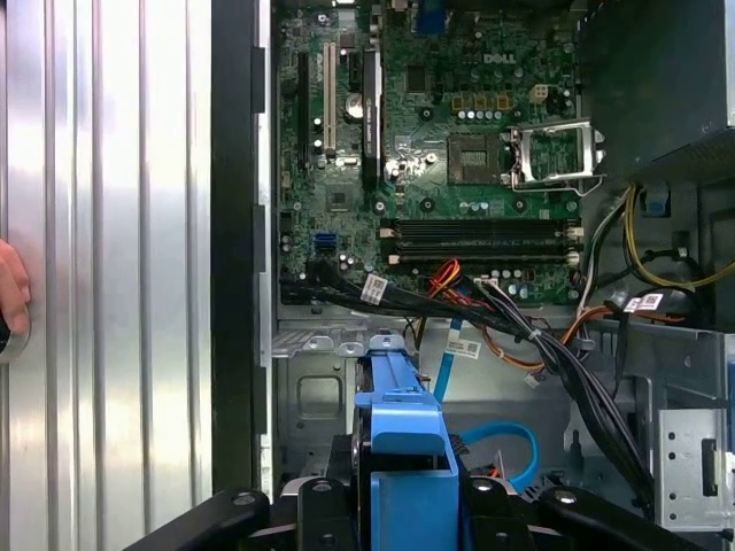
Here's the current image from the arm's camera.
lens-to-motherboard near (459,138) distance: 37 centimeters.
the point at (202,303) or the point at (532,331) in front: The point at (532,331).
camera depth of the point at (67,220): 38 centimeters.
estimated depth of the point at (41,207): 38 centimeters.
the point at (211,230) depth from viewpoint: 21 centimeters.
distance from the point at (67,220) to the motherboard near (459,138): 34 centimeters.
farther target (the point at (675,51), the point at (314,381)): The point at (314,381).
